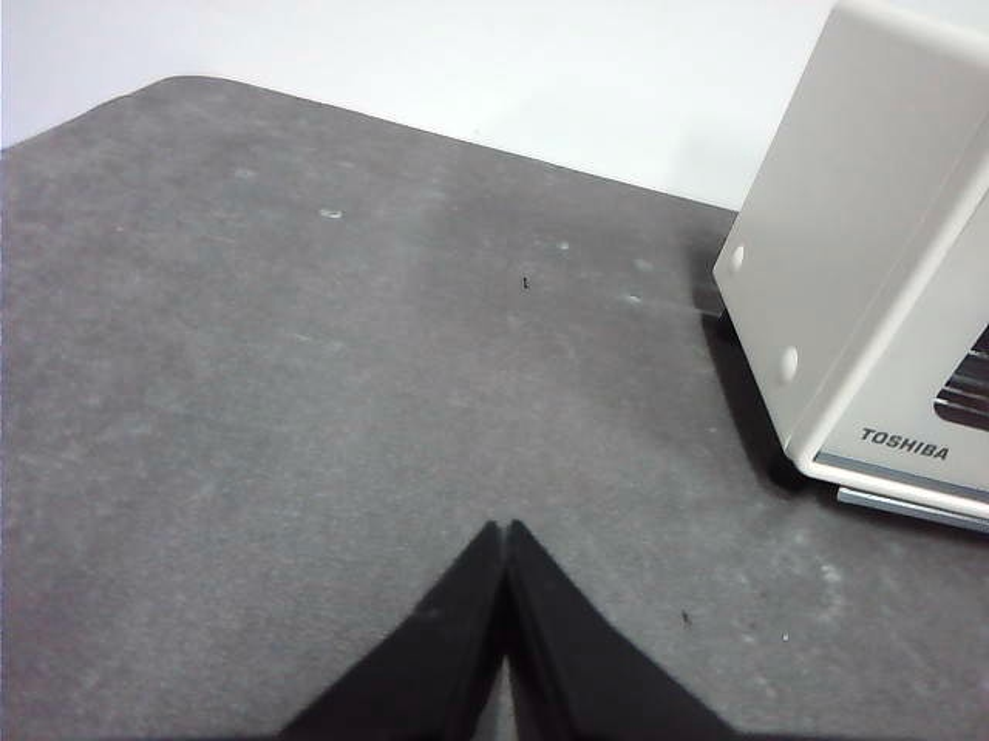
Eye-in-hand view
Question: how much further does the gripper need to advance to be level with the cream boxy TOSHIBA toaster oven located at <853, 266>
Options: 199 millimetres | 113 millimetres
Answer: 199 millimetres

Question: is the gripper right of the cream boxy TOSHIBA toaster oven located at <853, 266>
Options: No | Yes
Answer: No

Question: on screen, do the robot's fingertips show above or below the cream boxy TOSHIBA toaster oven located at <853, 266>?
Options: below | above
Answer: below

